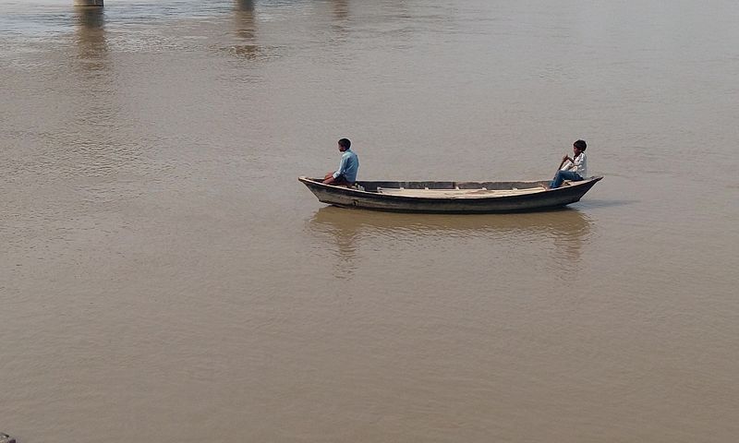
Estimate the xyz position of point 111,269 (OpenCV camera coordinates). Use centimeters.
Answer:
(-360, 66, 1354)

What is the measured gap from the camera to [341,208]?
15.9m

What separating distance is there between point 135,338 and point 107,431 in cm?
214

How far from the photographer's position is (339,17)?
157 feet

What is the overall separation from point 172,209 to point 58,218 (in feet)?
5.94

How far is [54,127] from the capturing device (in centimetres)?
2222

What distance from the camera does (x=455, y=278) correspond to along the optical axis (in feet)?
43.5

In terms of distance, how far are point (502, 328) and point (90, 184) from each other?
907 cm

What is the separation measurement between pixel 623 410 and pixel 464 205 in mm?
5992

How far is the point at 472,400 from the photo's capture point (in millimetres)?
10023

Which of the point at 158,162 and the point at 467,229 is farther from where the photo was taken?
the point at 158,162

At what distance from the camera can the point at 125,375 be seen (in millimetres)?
10492

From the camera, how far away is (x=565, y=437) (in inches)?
368

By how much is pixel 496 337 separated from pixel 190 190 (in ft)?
25.3

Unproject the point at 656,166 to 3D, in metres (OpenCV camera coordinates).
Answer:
(5.67, -1.09, 19.17)

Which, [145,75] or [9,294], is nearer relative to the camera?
[9,294]

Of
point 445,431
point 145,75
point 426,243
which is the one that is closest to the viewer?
point 445,431

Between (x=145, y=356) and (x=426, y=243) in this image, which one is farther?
(x=426, y=243)

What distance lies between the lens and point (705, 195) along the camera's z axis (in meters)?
17.3

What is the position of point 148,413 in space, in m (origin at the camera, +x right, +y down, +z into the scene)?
(-2.22, 1.93, 9.73)

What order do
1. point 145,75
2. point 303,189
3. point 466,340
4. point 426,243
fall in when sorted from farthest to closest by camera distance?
point 145,75
point 303,189
point 426,243
point 466,340

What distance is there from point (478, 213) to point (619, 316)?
12.7 ft

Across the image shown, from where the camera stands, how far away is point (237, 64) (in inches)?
1256
